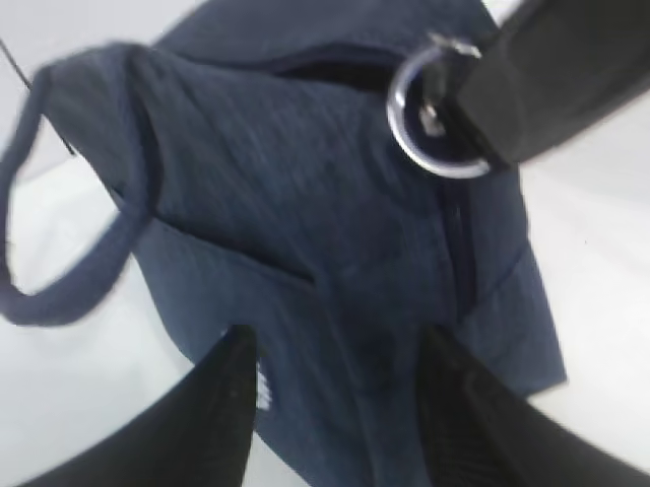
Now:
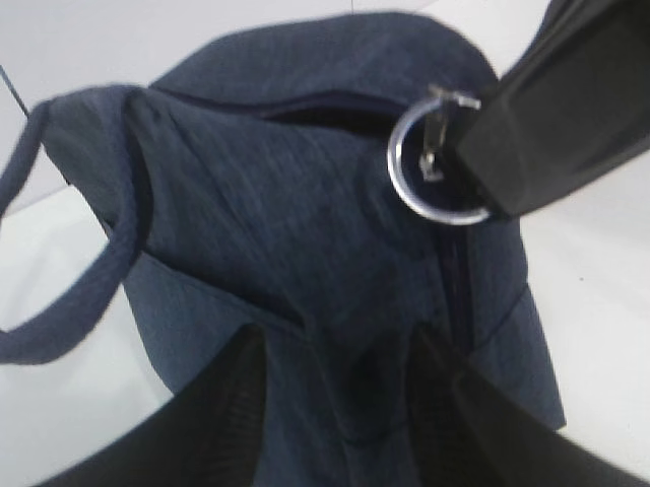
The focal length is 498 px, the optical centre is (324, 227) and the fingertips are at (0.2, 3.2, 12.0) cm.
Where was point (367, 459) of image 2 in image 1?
[378, 408]
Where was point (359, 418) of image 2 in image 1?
[369, 370]
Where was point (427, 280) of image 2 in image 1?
[431, 238]
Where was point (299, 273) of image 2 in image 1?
[307, 229]
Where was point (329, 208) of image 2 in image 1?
[334, 164]
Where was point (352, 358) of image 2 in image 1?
[365, 317]
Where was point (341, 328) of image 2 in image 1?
[351, 282]
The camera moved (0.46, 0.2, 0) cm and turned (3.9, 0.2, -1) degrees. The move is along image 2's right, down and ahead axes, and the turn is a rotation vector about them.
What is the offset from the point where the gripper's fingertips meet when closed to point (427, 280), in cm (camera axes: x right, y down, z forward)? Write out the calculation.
In image 1: (431, 238)
Lens distortion: small
Without the rotation = (431, 238) rotated by (-3.9, -0.2, 1) degrees = (429, 274)
Disparity in y = 274 - 280 = -6 px, too small to triangulate
Depth by eye ≈ 13.0 cm
Right of the camera = (x - centre x) * depth / focal length = (427 - 324) * 13.0 / 498 = 2.7 cm
Down from the camera = (y - centre y) * depth / focal length = (280 - 227) * 13.0 / 498 = 1.4 cm
From the fingertips = (right, down, depth) - fingertips = (2.7, 1.4, 13.0) - (0.2, 3.2, 12.0) = (2.5, -1.8, 1.0) cm
If I closed now, would that point be between the fingertips? no
